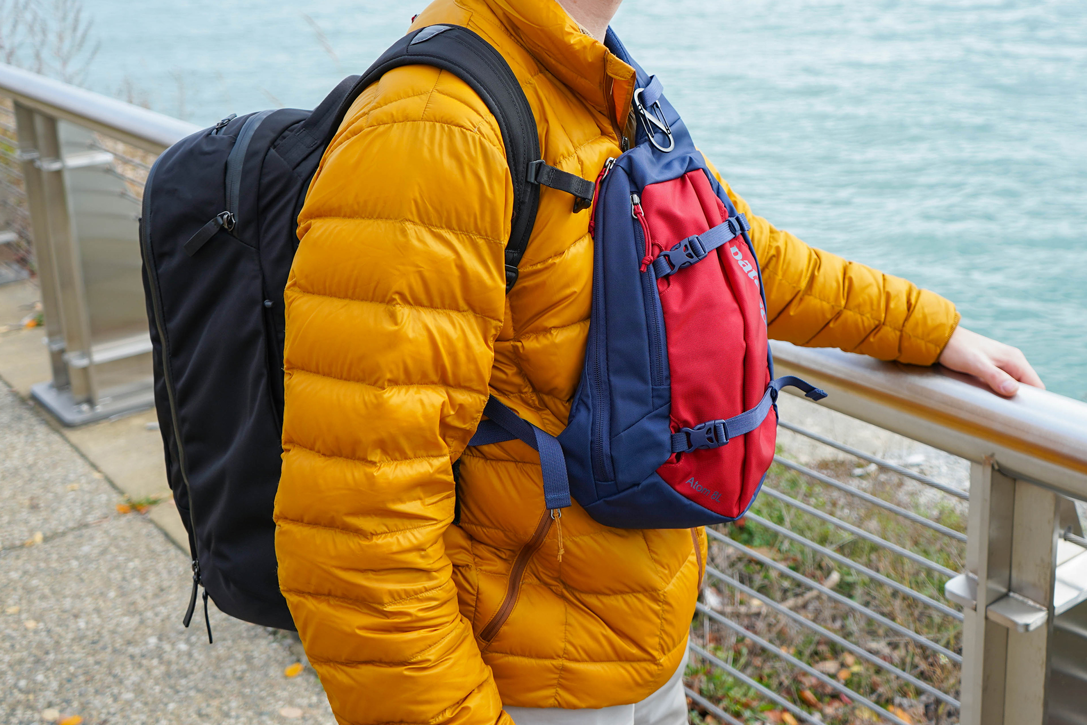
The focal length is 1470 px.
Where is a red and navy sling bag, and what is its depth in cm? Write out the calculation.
Pixel: (665, 347)
Endpoints: (618, 38), (656, 525)
Apparent size = sqrt((656 - 618)**2 + (525 - 38)**2) = 488 px
Real size ~ 39.0 cm
Depth = focal length * real size / apparent size = 1470 * 39.0 / 488 = 117.5 cm
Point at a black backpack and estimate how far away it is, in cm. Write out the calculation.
Pixel: (240, 299)
Endpoints: (184, 621), (410, 34)
Apparent size = sqrt((410 - 184)**2 + (621 - 34)**2) = 629 px
Real size ~ 54.0 cm
Depth = focal length * real size / apparent size = 1470 * 54.0 / 629 = 126.2 cm
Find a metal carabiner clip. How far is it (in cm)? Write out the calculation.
Pixel: (654, 122)
Endpoints: (635, 90), (670, 150)
Apparent size = sqrt((670 - 635)**2 + (150 - 90)**2) = 69 px
Real size ~ 5.8 cm
Depth = focal length * real size / apparent size = 1470 * 5.8 / 69 = 123.6 cm
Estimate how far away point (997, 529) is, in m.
1.338
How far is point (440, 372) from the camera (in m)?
1.104
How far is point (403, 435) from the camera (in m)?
1.094
